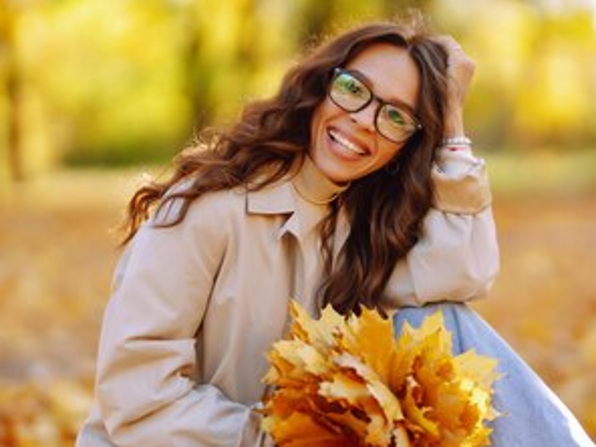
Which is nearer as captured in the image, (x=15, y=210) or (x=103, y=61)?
(x=15, y=210)

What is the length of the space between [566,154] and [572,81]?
31.0 feet

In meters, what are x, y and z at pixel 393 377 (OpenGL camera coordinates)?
(0.21, -0.34, -2.94)

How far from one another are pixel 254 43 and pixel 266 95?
22.2m

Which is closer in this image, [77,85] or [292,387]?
[292,387]

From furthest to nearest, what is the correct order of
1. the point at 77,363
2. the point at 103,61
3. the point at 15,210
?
the point at 103,61
the point at 15,210
the point at 77,363

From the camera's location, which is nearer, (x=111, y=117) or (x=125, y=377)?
(x=125, y=377)

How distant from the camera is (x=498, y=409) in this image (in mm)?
3067

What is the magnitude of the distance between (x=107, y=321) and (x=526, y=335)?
4981 millimetres

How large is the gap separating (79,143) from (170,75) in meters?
7.24

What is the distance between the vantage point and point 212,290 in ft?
10.7

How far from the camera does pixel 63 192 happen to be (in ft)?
83.3

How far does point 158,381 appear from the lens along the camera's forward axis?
3.10 meters

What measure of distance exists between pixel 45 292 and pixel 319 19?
1118 cm

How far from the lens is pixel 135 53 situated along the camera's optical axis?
26.6 meters

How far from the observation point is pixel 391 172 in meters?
3.49

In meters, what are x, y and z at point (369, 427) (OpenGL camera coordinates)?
(0.16, -0.44, -2.87)

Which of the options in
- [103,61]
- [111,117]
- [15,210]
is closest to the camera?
[15,210]

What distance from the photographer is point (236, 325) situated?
3.25 metres

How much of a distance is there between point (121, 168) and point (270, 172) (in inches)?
1435

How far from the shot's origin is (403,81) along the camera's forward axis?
336cm

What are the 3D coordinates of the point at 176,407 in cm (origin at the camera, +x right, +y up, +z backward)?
(-28, -43, -310)

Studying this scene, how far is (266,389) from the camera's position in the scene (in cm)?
329
